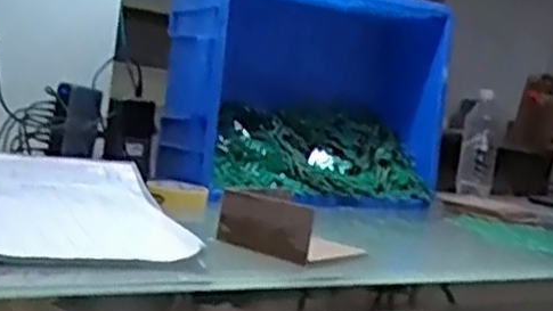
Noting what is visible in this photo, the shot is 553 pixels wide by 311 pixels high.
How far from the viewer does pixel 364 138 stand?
1405 millimetres

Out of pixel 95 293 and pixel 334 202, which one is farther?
pixel 334 202

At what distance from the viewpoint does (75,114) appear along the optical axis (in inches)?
45.68

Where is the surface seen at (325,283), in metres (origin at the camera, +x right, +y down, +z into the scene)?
(0.048, 0.125, 0.794)

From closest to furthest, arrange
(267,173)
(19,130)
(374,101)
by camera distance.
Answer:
(19,130) < (267,173) < (374,101)

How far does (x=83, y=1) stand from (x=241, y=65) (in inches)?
10.12

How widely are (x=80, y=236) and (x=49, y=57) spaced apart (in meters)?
0.301

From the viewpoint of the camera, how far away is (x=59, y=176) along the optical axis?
3.254 ft

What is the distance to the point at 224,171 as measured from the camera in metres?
1.199

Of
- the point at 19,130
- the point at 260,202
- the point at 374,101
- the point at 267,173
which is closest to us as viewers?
the point at 260,202

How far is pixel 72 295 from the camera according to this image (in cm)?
64.8

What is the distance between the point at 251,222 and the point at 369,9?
637 millimetres

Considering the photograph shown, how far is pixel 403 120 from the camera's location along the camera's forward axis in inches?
57.41

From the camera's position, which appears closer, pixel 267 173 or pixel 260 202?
pixel 260 202

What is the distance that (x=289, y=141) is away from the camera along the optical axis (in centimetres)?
130.4

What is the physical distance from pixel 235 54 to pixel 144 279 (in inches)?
23.94

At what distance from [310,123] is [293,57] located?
11.8 cm

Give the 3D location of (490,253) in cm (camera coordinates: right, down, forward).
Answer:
(31.3, 14.3, 119.8)

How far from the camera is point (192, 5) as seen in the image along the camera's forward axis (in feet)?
4.080

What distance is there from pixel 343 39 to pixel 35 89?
537mm

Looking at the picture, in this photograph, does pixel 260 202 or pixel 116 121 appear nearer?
pixel 260 202

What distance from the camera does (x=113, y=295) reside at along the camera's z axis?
0.659 m

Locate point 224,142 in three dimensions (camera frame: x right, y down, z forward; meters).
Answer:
(-0.080, -0.019, 1.229)
